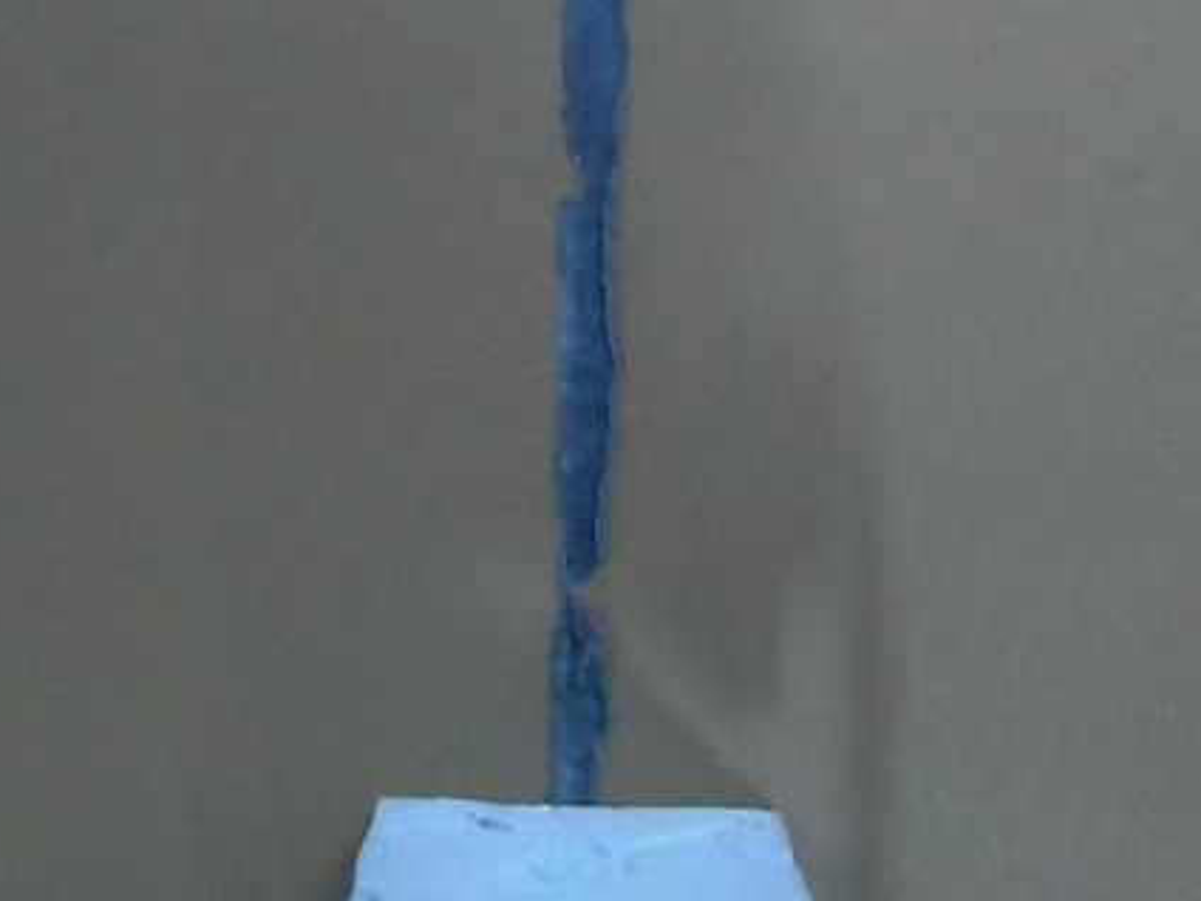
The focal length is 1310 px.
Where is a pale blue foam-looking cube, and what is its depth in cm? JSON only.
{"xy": [457, 876], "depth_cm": 16.9}
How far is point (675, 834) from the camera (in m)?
0.186
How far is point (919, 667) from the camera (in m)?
0.195
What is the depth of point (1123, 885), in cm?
19.6
